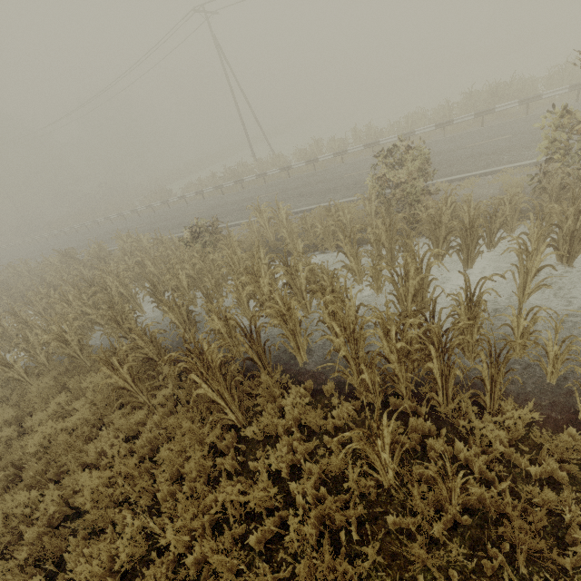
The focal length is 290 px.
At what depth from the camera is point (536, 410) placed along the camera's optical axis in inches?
168

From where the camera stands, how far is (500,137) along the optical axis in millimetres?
13211

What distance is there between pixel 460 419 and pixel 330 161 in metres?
20.9

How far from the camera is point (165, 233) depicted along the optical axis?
61.0 feet

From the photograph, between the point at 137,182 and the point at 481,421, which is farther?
the point at 137,182

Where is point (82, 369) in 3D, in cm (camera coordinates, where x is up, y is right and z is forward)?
(-236, -619, 862)

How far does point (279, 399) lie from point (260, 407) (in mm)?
692

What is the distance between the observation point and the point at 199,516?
13.8 ft

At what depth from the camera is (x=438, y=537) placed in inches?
137

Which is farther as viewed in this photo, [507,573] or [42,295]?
[42,295]

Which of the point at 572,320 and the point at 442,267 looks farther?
the point at 442,267

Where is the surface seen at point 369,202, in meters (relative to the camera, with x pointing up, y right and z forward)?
(2.86, 2.59, 9.47)

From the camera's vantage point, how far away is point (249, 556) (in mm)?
3723

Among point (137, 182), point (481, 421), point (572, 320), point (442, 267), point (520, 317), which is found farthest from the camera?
point (137, 182)

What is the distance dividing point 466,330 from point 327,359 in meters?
2.76

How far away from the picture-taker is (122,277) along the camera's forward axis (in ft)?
34.4

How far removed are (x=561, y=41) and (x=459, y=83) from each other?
17.7 meters

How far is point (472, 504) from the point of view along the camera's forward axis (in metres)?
3.50

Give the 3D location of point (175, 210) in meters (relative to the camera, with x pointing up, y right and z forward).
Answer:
(6.67, -9.53, 24.11)

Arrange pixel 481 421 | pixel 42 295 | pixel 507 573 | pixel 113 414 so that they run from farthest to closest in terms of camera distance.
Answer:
pixel 42 295, pixel 113 414, pixel 481 421, pixel 507 573
